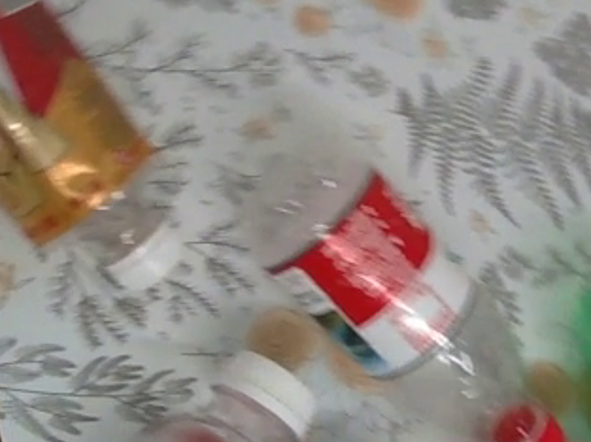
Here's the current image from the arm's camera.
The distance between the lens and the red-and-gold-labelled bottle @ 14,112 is 246 millimetres.
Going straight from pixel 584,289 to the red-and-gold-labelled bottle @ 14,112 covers 309 millimetres.
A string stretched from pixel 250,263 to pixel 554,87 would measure 223 millimetres.
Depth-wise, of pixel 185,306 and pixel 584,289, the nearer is pixel 185,306.
